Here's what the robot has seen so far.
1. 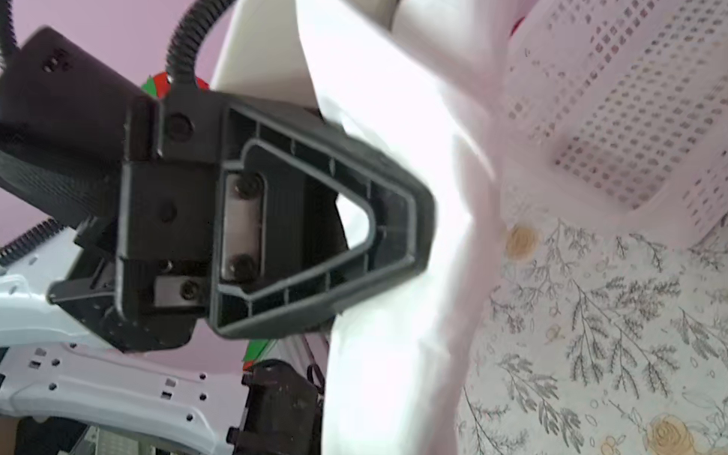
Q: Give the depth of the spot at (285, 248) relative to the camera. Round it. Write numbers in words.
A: fourteen centimetres
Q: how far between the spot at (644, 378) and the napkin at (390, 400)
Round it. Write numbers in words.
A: thirty-three centimetres
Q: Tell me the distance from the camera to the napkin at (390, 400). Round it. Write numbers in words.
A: ten centimetres
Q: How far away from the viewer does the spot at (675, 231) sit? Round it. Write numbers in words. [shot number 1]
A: thirty-four centimetres
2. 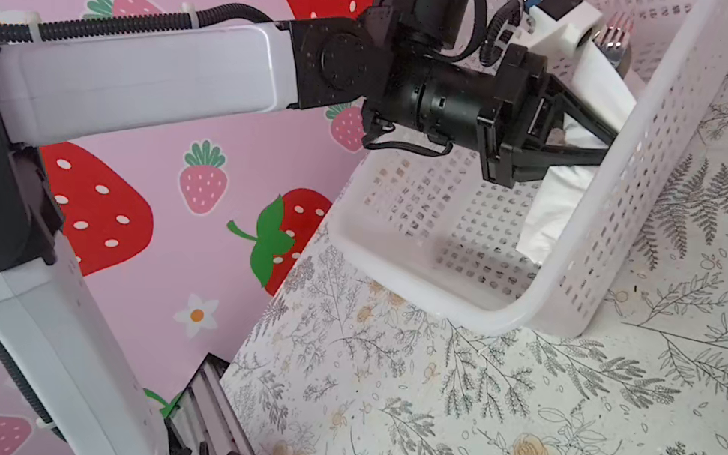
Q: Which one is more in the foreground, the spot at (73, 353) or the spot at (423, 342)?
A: the spot at (73, 353)
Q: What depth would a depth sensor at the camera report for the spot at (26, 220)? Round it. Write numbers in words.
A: thirty centimetres
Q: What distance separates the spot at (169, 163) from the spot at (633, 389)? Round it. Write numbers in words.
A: sixty centimetres
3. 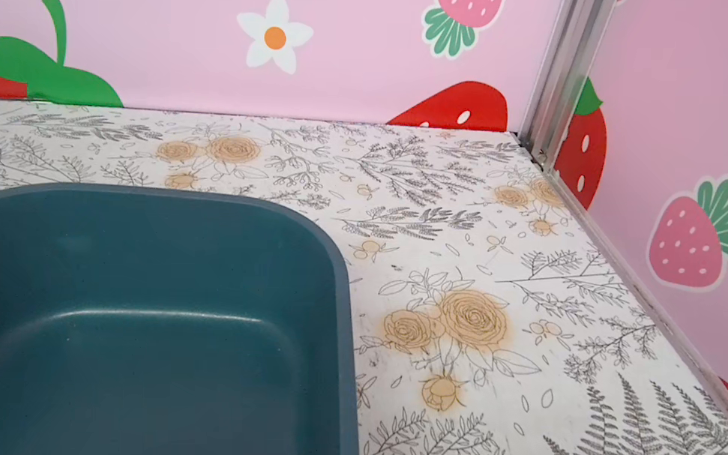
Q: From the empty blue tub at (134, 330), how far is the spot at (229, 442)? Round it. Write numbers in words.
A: seven centimetres
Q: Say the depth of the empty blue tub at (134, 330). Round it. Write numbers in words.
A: twenty-four centimetres
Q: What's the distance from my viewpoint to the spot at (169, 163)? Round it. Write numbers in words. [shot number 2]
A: sixty-nine centimetres
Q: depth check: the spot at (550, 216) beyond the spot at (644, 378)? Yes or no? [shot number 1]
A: yes
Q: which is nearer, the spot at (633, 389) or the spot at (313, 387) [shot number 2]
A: the spot at (633, 389)
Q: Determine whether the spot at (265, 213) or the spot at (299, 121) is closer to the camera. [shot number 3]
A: the spot at (265, 213)
